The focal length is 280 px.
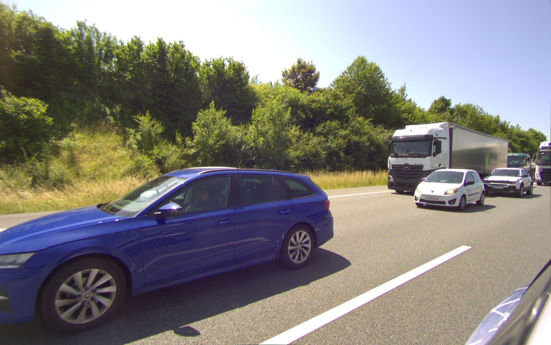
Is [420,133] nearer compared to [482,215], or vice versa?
[482,215]

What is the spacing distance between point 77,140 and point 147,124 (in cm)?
406

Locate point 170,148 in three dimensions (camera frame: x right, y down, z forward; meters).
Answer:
(-6.34, -1.22, 17.72)

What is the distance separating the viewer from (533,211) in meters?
9.82

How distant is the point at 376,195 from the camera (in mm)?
14760

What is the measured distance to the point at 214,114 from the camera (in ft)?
72.8

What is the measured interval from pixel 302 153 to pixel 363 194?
862 centimetres

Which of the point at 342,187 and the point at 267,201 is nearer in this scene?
the point at 267,201

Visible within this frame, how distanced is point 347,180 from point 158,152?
13279mm

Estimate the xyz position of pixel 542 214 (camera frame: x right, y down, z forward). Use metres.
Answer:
(8.88, 1.43, 9.34)

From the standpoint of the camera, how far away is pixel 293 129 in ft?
82.3

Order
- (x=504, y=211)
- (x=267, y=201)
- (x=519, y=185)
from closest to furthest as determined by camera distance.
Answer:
(x=267, y=201) → (x=504, y=211) → (x=519, y=185)

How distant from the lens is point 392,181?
53.8 ft

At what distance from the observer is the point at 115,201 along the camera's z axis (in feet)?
12.7

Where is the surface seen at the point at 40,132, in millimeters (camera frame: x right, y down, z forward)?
(-11956, -1831, 14717)

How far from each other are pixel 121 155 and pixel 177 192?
53.3 ft

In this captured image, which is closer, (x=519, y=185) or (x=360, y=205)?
(x=360, y=205)

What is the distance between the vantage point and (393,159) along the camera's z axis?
16.4 meters

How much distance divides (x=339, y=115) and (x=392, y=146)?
1397 cm

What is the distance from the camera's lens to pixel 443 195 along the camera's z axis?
1022 centimetres

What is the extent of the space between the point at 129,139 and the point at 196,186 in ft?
54.9

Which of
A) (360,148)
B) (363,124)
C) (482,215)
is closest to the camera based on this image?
(482,215)

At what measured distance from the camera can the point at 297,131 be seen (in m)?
24.8
